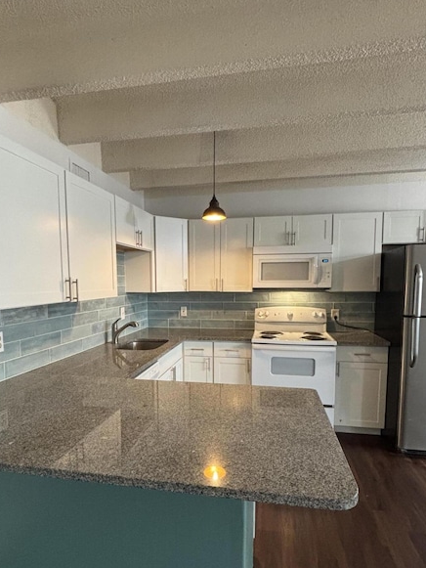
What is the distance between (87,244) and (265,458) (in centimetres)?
162

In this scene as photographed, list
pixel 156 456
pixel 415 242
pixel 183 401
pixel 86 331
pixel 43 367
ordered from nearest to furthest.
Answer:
pixel 156 456 < pixel 183 401 < pixel 43 367 < pixel 86 331 < pixel 415 242

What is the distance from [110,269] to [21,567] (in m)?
1.67

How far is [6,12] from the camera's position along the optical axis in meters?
1.53

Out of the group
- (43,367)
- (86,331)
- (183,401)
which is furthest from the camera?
(86,331)

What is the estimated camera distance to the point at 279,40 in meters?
1.46

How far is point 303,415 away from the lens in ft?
4.45

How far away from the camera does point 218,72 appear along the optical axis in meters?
1.56

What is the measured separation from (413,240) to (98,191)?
112 inches

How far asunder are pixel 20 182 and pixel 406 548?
107 inches

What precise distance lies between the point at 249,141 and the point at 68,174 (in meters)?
1.34

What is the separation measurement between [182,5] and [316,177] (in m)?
2.26

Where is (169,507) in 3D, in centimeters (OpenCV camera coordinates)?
(-16, 80, 114)

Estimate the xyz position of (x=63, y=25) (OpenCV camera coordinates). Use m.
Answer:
(-0.66, -1.13, 1.59)

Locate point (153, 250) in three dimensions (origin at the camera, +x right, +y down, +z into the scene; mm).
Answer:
(-581, -302, 3332)

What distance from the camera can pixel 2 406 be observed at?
143cm

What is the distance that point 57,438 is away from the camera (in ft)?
3.73

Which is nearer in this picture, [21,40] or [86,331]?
[21,40]

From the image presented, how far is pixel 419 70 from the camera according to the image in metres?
1.83

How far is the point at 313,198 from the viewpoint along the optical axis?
3.74 meters

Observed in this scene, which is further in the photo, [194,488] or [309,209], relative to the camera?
[309,209]

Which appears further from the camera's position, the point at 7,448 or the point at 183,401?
the point at 183,401

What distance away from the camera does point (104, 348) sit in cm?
279
